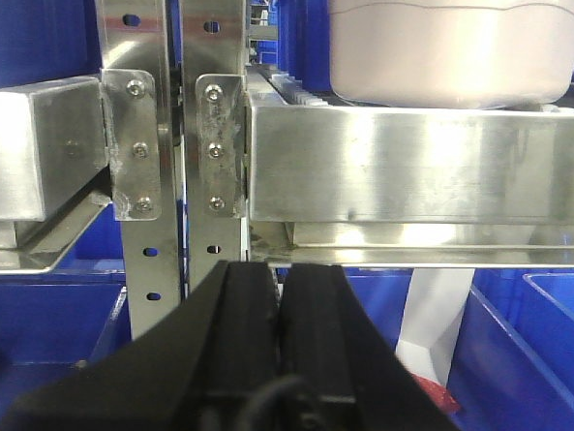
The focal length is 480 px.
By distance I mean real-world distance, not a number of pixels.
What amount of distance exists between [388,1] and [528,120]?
0.228 metres

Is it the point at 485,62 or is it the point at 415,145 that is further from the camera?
the point at 485,62

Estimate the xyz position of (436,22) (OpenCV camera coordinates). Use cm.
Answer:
(13.3, -17.2, 42.5)

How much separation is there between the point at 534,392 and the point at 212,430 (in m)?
0.834

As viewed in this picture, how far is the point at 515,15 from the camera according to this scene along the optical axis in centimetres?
44.3

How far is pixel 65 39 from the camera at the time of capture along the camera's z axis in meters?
0.534

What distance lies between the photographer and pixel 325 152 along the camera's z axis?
266 millimetres

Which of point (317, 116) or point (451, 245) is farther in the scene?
point (451, 245)

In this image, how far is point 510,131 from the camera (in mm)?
274

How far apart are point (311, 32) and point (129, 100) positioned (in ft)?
1.321

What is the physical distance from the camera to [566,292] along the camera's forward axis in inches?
34.76

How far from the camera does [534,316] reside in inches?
33.25

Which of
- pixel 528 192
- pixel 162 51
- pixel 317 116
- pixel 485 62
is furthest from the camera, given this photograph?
pixel 485 62

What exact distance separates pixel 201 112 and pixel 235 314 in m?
0.297

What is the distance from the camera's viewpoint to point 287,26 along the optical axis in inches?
32.55

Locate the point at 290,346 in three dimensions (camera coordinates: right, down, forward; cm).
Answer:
(0.1, 2.2, 8.3)

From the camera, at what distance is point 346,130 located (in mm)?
263

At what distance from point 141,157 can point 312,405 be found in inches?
13.07

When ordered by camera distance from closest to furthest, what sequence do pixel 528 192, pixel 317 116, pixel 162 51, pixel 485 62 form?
pixel 317 116 → pixel 528 192 → pixel 162 51 → pixel 485 62

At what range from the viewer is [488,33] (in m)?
0.433

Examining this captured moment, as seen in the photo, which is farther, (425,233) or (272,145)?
(425,233)

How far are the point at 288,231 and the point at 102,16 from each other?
7.68 inches

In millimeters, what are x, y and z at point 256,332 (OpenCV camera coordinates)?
(-5, 21, 87)
